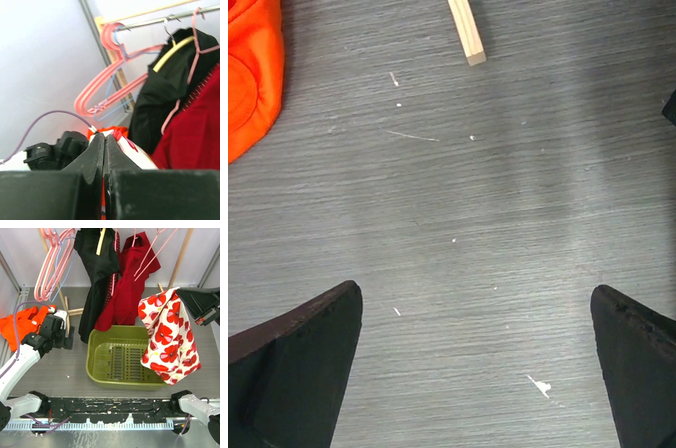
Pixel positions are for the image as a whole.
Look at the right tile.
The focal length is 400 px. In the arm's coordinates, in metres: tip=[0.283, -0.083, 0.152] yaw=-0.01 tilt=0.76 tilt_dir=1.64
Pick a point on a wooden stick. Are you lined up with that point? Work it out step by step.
Wooden stick: at (467, 33)
Spot straight below the gripper: (492, 228)
Gap right in the picture ≈ -0.015 m
Gap up in the picture ≈ 0.126 m
Picture right, in the arm's axes = (cos(yaw), sin(yaw)) = (cos(-0.01), sin(-0.01)) = (1.000, -0.010)
Picture up, in the arm's axes = (-sin(yaw), cos(yaw)) = (0.010, 1.000)
Move = gap right × picture right + gap up × picture up = -0.015 × (1.000, -0.010) + 0.126 × (0.010, 1.000) = (-0.014, 0.126) m
Target = tip + move = (0.283, -0.083) + (-0.014, 0.126) = (0.269, 0.043) m
Distance to move = √((-0.014)² + 0.126²) = 0.127 m
Lined up (within 0.02 m)? 0.127 ≥ 0.02, so no
